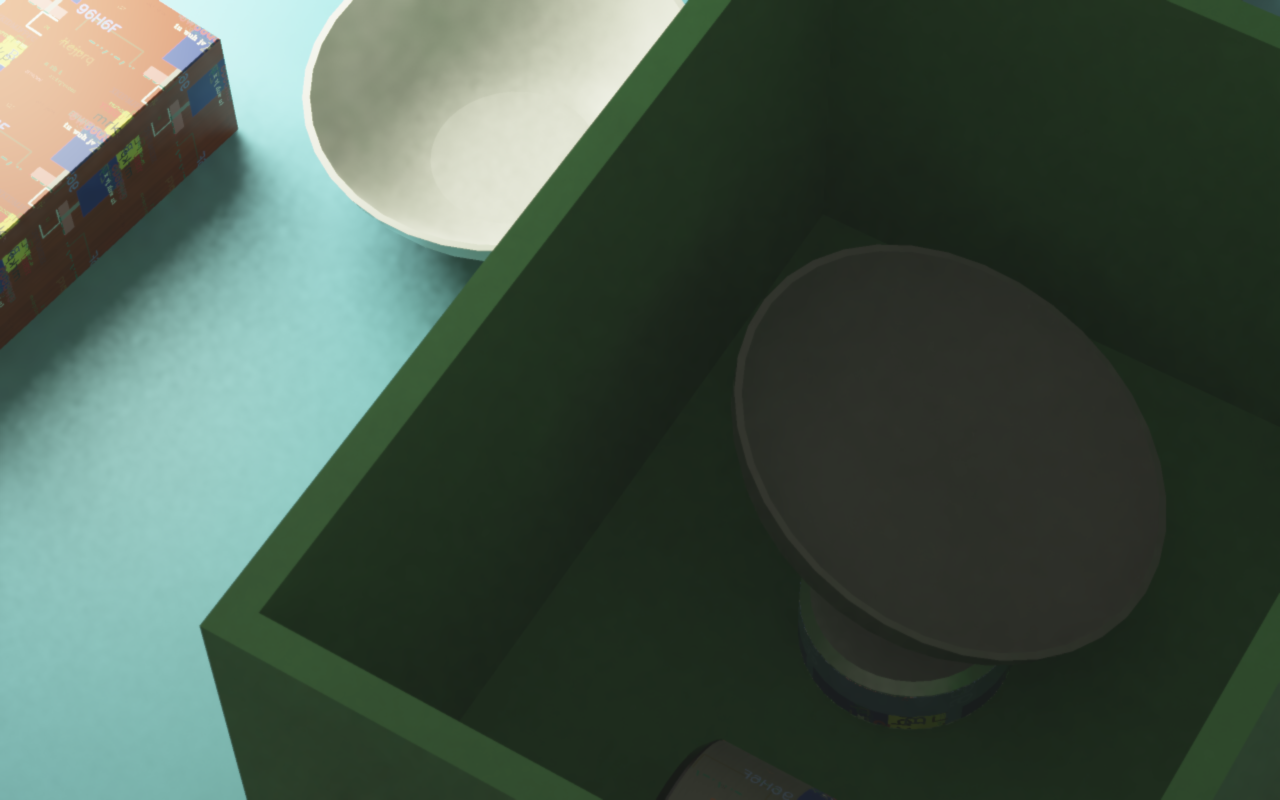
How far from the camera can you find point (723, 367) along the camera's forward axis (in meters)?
1.319

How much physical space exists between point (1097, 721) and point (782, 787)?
0.503 feet

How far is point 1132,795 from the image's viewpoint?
1.206 metres

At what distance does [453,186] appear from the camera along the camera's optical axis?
1.373 m

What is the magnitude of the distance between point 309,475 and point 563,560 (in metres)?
0.117

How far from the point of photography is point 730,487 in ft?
4.221

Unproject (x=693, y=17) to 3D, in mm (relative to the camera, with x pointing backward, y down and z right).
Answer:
(-1141, -137, 19)

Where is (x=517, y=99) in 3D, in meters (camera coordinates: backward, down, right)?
(-1.399, -0.132, -0.054)

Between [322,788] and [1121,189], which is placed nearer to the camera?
[322,788]

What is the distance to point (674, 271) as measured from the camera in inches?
48.09

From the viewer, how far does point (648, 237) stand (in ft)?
3.865

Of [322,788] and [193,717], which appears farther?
[193,717]

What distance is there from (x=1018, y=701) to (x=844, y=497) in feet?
0.351

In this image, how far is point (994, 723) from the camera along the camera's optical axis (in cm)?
122.5

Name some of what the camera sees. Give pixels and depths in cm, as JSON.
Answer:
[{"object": "bowl", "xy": [464, 104], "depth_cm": 139.8}]

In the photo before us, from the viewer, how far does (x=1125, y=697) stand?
1.230 m

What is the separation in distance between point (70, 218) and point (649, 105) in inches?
12.50

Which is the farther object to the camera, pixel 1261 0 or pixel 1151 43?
pixel 1261 0
